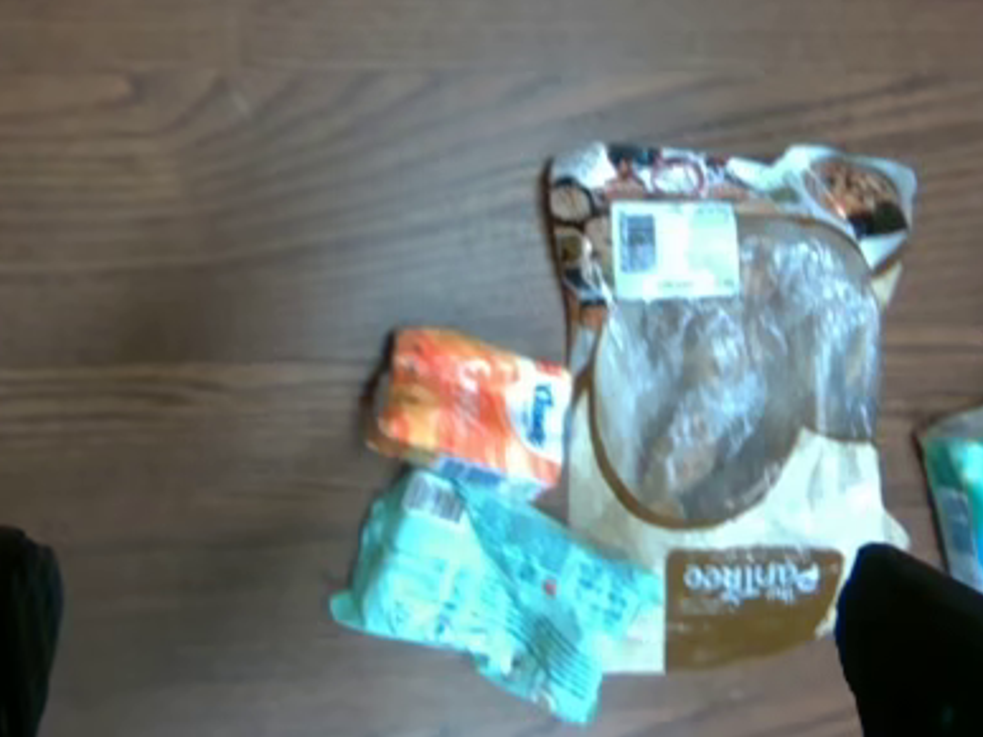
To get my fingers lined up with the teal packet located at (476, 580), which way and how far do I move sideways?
1.4 centimeters right
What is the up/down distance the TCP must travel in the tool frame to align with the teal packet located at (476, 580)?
18.5 centimeters down
